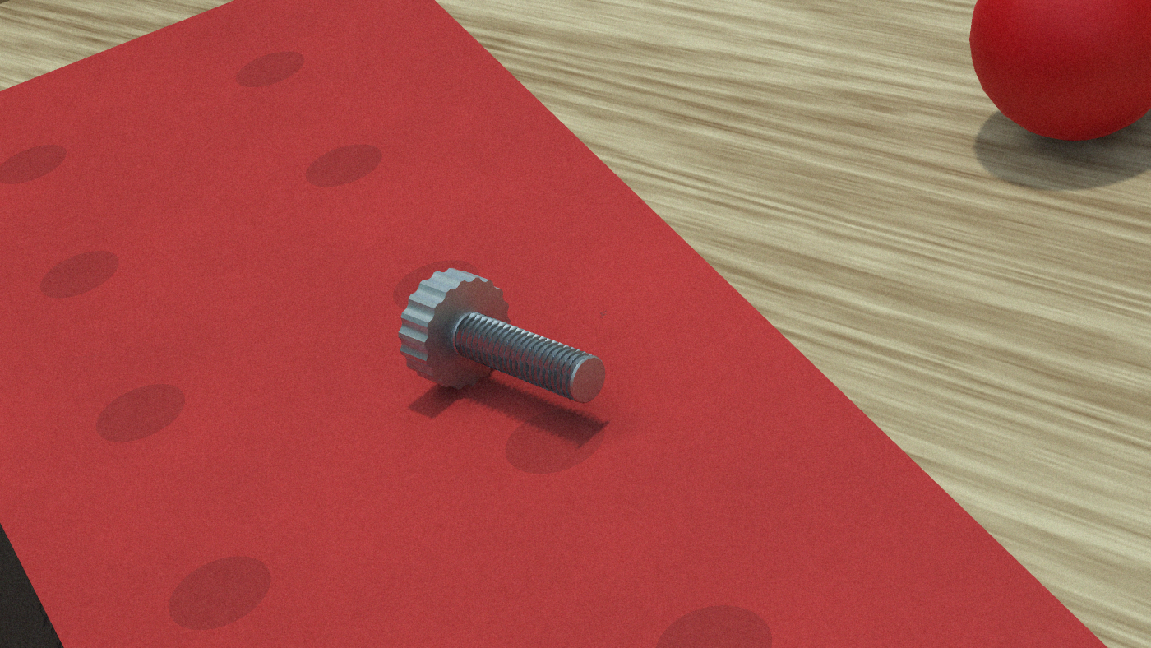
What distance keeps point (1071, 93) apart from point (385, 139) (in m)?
0.146

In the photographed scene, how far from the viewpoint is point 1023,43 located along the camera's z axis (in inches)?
13.44

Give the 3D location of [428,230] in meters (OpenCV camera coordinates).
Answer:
(-0.028, -0.018, 0.386)

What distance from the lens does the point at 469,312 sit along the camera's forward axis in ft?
1.097

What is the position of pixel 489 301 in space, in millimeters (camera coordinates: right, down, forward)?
(-14, -4, 338)

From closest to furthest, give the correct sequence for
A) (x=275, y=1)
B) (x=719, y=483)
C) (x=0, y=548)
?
(x=0, y=548), (x=719, y=483), (x=275, y=1)

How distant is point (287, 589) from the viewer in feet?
1.010

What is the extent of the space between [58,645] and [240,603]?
84 mm

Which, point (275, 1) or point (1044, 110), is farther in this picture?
point (275, 1)

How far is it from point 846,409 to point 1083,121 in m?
0.074

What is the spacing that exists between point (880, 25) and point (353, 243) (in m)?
0.117

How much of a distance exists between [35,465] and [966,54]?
19.2cm

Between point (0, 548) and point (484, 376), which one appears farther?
point (484, 376)

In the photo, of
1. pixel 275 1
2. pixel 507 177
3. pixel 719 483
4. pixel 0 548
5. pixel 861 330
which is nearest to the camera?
pixel 0 548

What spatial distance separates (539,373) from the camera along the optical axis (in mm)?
320

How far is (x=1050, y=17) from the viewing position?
0.338 metres

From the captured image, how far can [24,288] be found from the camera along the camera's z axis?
40.4cm

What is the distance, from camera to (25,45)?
1.668 feet

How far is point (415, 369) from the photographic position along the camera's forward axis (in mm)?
336

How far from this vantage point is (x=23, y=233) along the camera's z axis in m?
0.424

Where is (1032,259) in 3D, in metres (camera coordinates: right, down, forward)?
(0.076, -0.011, 0.335)

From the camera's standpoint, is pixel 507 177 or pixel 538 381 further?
pixel 507 177
